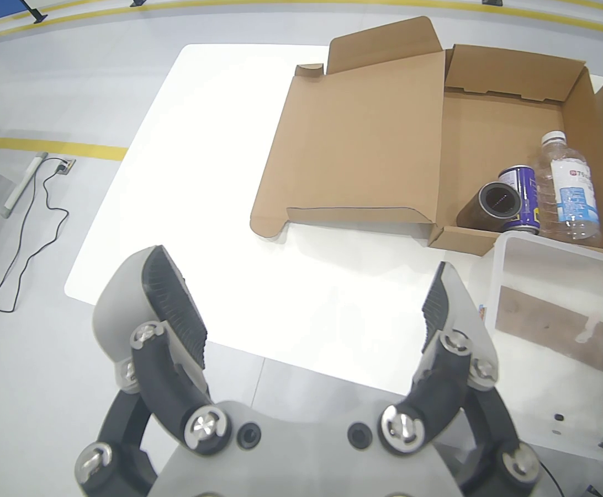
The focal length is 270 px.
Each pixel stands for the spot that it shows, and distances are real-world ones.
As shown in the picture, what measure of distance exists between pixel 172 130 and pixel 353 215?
424mm

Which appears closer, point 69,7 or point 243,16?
point 243,16

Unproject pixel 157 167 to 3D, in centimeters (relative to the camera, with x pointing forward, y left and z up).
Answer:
(49.7, 27.3, 15.3)

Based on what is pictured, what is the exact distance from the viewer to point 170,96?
55.5cm

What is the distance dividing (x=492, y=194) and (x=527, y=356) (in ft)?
0.68

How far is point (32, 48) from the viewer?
2.33 meters

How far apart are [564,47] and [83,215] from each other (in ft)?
10.03

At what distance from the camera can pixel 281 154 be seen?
452 mm

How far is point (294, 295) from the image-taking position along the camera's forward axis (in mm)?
381

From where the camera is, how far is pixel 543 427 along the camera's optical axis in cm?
28.4

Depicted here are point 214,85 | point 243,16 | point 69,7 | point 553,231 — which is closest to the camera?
point 553,231

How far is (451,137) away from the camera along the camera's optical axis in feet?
1.38

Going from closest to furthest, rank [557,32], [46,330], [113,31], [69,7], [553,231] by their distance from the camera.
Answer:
[553,231] < [46,330] < [557,32] < [113,31] < [69,7]

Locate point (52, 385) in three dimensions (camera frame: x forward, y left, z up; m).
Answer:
(1.193, 1.204, -0.661)

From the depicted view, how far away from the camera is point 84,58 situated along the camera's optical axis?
6.766 ft

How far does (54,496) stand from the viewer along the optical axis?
40.84 inches

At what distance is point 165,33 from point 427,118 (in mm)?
2554

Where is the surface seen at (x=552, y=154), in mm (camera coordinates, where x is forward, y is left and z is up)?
(341, -348, 131)

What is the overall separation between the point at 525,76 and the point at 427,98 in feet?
0.60

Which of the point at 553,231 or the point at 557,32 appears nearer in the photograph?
the point at 553,231

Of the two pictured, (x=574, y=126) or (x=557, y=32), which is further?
(x=557, y=32)

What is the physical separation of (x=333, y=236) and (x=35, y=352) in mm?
1729

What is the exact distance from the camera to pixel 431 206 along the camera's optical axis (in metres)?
0.32
